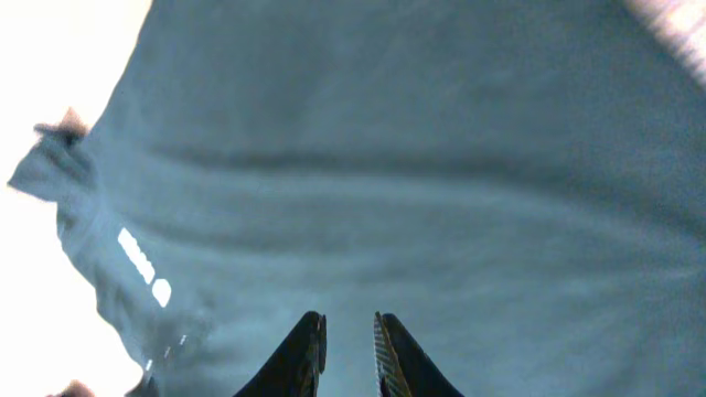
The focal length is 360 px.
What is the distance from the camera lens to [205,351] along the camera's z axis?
381 millimetres

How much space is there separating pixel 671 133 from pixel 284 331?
28.7 cm

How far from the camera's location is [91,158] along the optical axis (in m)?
0.37

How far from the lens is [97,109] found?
1.120 ft

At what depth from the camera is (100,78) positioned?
32.5 cm

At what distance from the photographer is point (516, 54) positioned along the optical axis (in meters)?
0.17

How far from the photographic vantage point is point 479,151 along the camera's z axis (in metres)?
0.19

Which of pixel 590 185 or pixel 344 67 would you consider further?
pixel 344 67

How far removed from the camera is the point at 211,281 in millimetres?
337

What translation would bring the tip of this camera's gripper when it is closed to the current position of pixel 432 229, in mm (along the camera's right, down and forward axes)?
(50, -15, 119)

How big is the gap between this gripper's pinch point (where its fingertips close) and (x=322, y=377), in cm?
23.9

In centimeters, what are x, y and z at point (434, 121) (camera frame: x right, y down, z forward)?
(4.6, -4.1, 19.4)

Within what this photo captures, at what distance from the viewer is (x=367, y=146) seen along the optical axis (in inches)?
8.54

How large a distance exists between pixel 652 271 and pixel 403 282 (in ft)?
0.42

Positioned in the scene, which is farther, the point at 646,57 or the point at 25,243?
the point at 25,243

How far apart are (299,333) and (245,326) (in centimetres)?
28.4

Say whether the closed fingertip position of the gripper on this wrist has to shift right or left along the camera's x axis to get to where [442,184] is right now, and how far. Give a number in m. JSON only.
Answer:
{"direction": "right", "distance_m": 0.053}

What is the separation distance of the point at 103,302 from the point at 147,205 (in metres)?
0.22

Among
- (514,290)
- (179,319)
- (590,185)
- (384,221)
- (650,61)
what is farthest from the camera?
(179,319)

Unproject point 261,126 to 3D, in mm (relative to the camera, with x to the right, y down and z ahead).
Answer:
(-62, -50, 251)

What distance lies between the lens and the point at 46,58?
1.169 ft

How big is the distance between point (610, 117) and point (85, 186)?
1.568 feet

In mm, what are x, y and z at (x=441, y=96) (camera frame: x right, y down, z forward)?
(48, -53, 188)

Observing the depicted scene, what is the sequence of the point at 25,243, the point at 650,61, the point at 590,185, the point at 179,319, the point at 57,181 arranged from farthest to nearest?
the point at 25,243 → the point at 57,181 → the point at 179,319 → the point at 590,185 → the point at 650,61

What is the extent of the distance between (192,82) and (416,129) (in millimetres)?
179

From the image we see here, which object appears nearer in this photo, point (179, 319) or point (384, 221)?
point (384, 221)

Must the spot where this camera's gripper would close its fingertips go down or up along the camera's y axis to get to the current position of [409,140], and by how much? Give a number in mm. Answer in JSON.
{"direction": "up", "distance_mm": 67}
